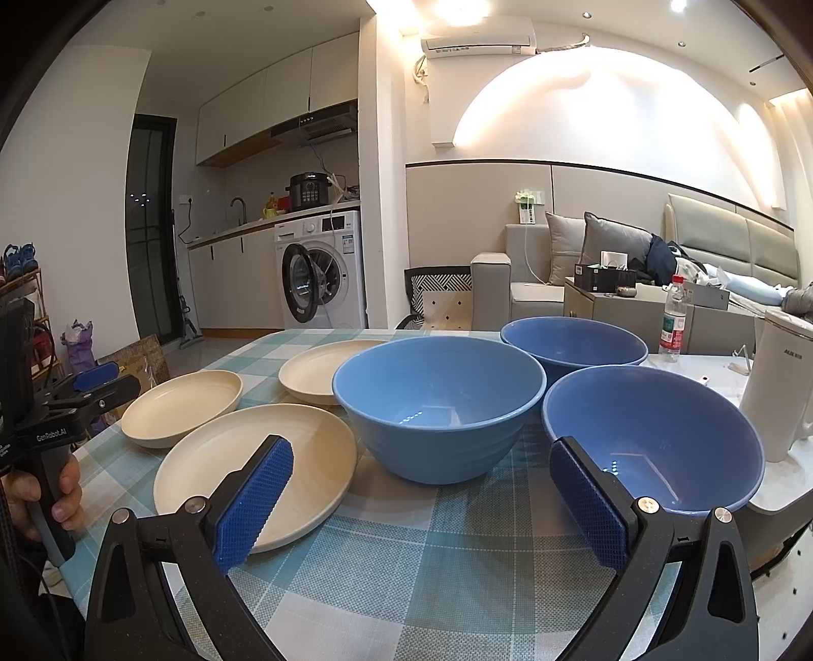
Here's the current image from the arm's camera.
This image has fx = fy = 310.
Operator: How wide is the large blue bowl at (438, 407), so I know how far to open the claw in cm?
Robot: About 11.2 cm, judging by the image.
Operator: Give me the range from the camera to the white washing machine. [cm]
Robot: 166.7 cm from the camera.
